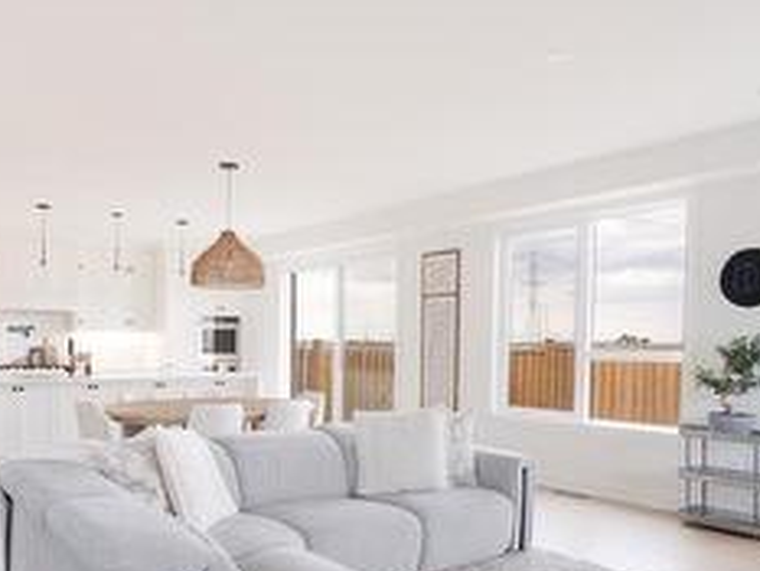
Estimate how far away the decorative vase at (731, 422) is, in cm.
487.1
